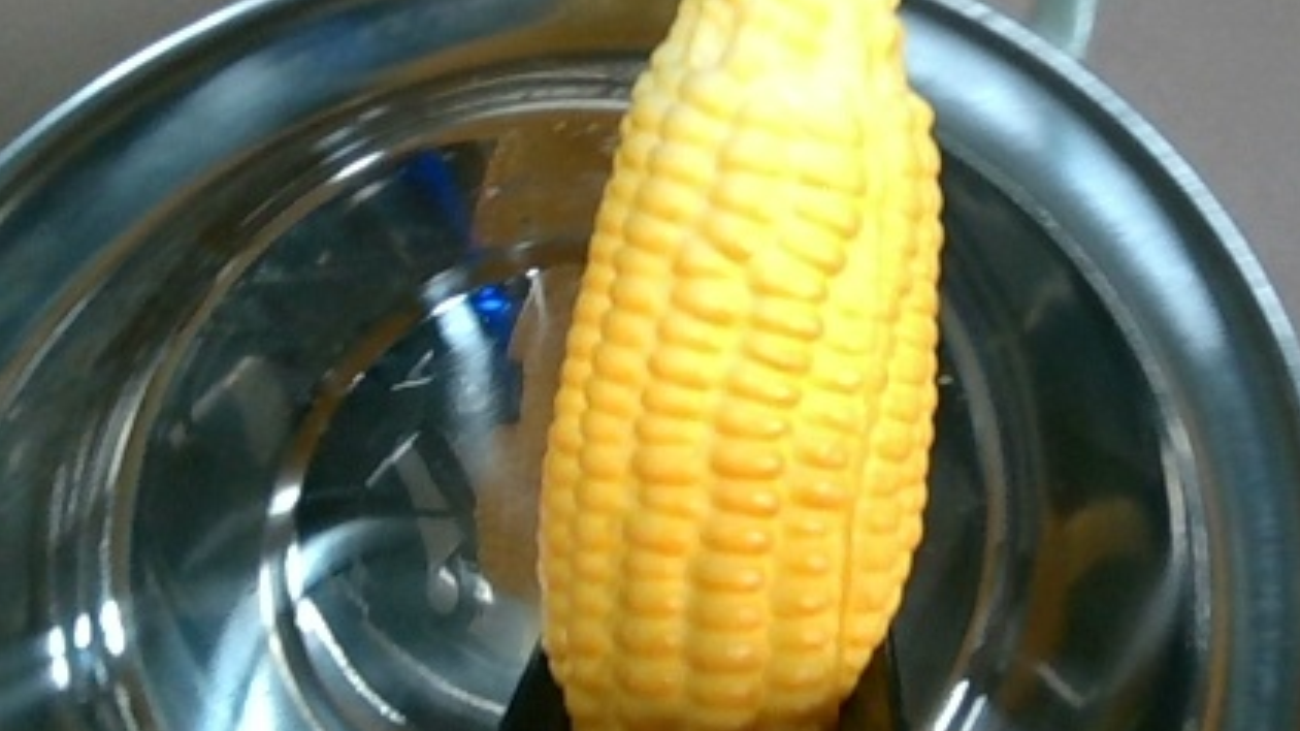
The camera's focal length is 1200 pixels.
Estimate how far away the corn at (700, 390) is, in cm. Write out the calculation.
Actual size: about 4.2 cm
Edges: (562, 377), (929, 413)
Size in pixels = sqrt((929 - 562)^2 + (413 - 377)^2) = 369 px
Distance from the camera = focal length * actual size / size in pixels = 1200 * 4.2 / 369 = 13.7 cm
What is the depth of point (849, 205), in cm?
12.6
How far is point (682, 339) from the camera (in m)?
0.125
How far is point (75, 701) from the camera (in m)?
0.197
